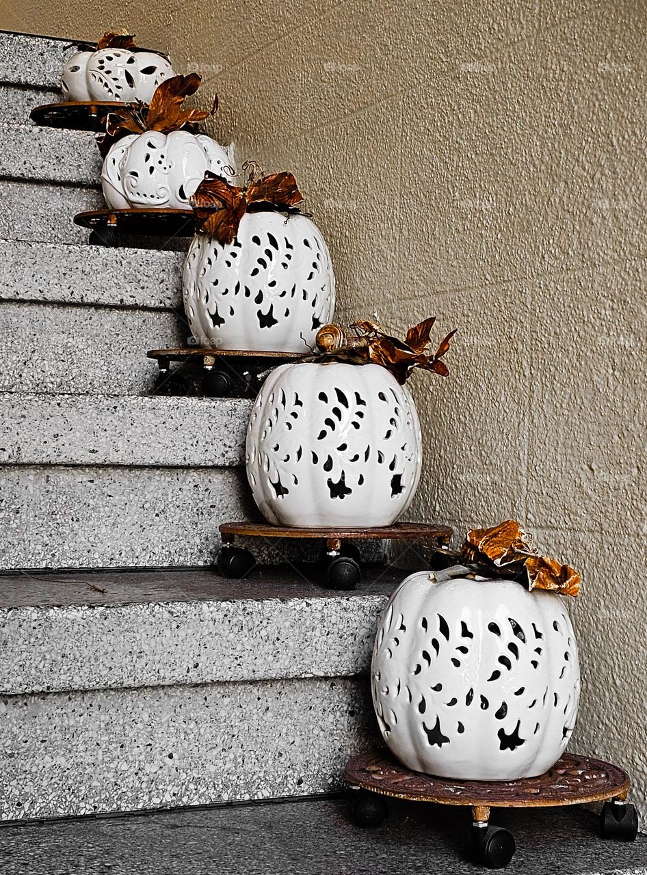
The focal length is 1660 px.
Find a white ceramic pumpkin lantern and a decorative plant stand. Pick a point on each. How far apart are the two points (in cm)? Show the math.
White ceramic pumpkin lantern: pixel (474, 678), depth ~ 161.7 cm
Decorative plant stand: pixel (494, 794), depth ~ 159.6 cm
Difference across the image ~ 11.0 cm
Depth difference = 161.7 - 159.6 = 2.1 cm
Total distance = sqrt(difference across the image**2 + depth difference**2) = sqrt(11.0**2 + 2.1**2) = 11.2 cm
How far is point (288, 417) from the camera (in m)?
1.903
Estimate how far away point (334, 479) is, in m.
1.887
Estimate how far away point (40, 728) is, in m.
1.722
